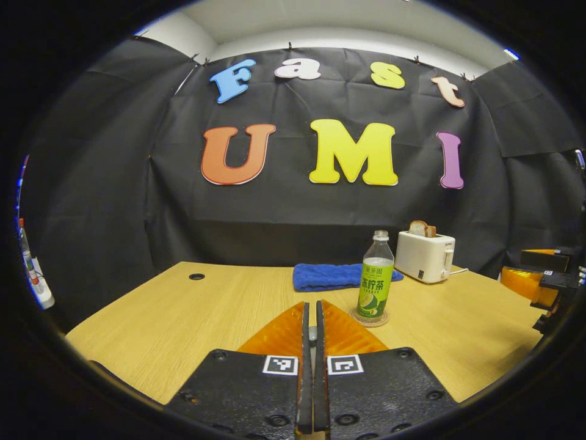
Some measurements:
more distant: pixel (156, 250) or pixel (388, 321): pixel (156, 250)
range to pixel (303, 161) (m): 0.67
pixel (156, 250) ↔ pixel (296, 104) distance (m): 0.91
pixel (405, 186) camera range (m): 0.63
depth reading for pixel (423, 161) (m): 0.62
